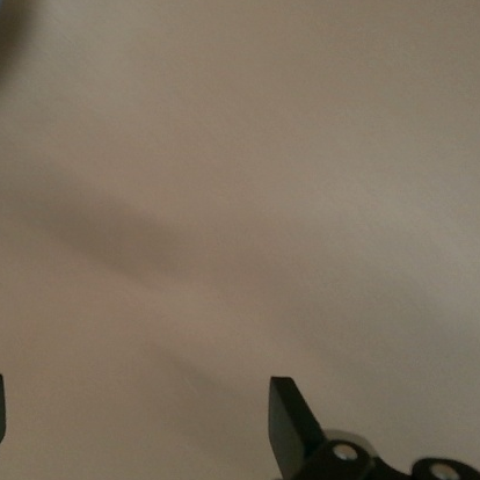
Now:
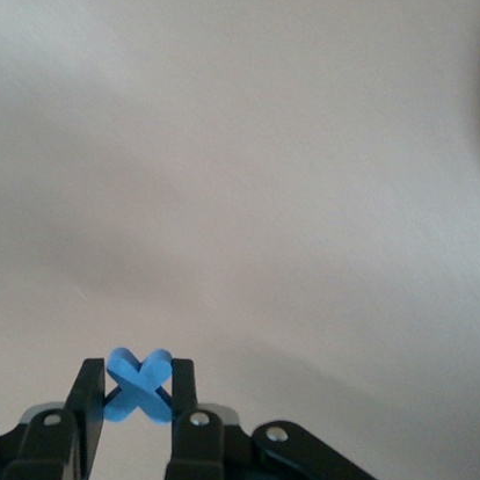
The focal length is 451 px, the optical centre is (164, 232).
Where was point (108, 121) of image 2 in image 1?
[235, 215]
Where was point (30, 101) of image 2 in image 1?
[152, 188]
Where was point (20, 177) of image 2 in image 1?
[133, 265]
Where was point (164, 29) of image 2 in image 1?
[304, 128]
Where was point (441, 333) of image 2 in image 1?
out of view
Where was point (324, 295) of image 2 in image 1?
[431, 389]
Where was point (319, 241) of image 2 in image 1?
[433, 341]
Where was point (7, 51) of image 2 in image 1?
[130, 134]
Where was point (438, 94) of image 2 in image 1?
out of view
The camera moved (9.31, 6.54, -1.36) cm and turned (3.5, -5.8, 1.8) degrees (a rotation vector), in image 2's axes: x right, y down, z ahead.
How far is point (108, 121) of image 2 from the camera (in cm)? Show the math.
Same point in image 1: (235, 215)
Lens distortion: small
With the camera's turn undone = (235, 215) rotated by (-3.5, 5.8, -1.8) degrees = (283, 240)
Shift in x = 283 − 108 = 175 px
Pixels from centre = 283 − 164 = 119 px
Depth = (focal length × move right − pixels from centre × move ahead) / shift = (451 × 9.31 − 119 × (-1.36)) / 175 = (4198.81 − (-161.84)) / 175 = 4360.65 / 175 = 24.9 cm
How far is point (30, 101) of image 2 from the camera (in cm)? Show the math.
Same point in image 1: (152, 188)
Lens distortion: small
With the camera's turn undone = (152, 188) rotated by (-3.5, 5.8, -1.8) degrees = (197, 215)
Shift in x = 197 − 30 = 167 px
Pixels from centre = 197 − 164 = 33 px
Depth = (focal length × move right − pixels from centre × move ahead) / shift = (451 × 9.31 − 33 × (-1.36)) / 167 = (4198.81 − (-44.88)) / 167 = 4243.69 / 167 = 25.4 cm
